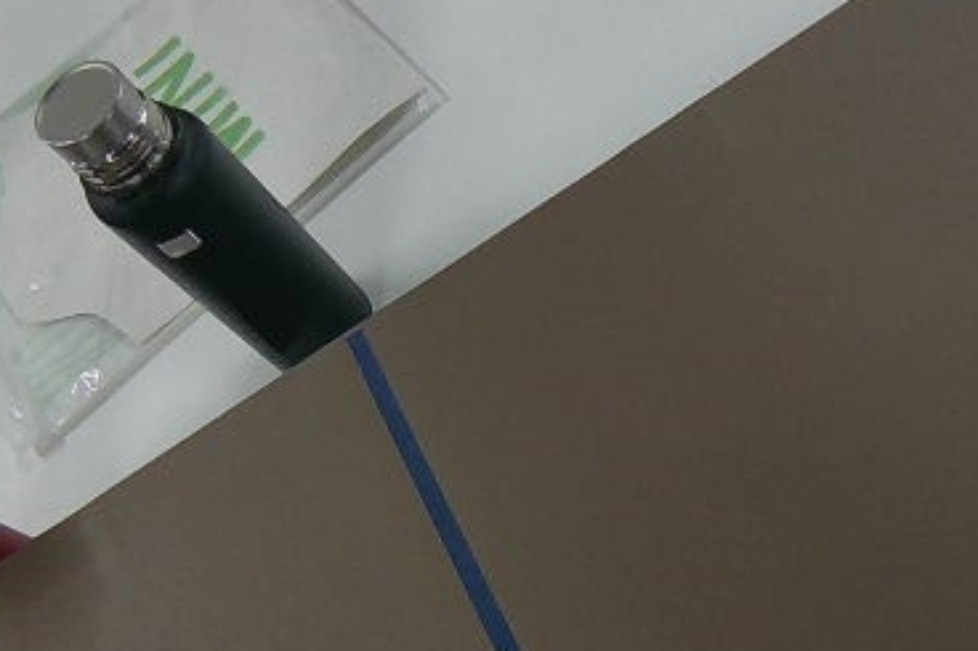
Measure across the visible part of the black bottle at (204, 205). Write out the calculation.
Real size ≈ 6.6 cm
Edge pixels: (151, 259), (243, 167)
Apparent size = √((243 − 151)² + (259 − 167)²) = 130 px
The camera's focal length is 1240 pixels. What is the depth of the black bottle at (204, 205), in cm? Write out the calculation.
Depth = focal length × real size ÷ apparent size = 1240 × 6.6 ÷ 130 = 63.0 cm
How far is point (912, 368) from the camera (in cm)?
52.5
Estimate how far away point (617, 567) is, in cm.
53.2
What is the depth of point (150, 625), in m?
0.597
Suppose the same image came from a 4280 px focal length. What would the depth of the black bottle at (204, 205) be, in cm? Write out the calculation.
Depth = focal length × real size ÷ apparent size = 4280 × 6.6 ÷ 130 = 217.3 cm
